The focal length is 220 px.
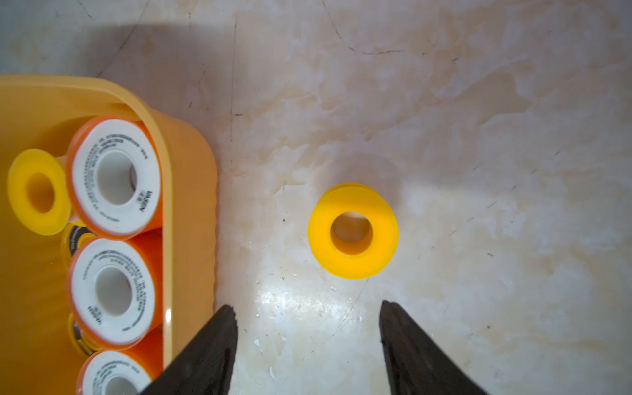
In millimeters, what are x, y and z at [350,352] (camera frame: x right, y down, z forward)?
(34, 123, 181)

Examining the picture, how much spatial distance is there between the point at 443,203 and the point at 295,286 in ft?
0.42

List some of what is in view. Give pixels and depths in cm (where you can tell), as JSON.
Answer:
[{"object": "loose yellow spool", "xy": [353, 232], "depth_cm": 16.9}, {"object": "bench", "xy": [478, 136], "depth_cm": 14.9}, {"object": "yellow box", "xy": [192, 192]}]

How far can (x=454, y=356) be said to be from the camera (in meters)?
0.17

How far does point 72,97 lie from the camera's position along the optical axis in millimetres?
154

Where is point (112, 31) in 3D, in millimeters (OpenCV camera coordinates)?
(-171, -129, 191)

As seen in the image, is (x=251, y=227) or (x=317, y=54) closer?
(x=317, y=54)

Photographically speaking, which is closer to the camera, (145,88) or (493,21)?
(493,21)

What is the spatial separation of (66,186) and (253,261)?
0.450 feet

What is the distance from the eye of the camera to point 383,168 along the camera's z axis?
0.16m

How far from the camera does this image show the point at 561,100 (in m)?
0.14

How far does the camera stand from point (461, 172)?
153 millimetres

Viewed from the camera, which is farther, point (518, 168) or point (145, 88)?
point (145, 88)

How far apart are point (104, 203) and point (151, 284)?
0.197 ft

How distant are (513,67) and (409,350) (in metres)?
0.17

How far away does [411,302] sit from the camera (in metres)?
0.17

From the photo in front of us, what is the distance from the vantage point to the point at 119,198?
149 millimetres

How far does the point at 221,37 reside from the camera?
174 millimetres
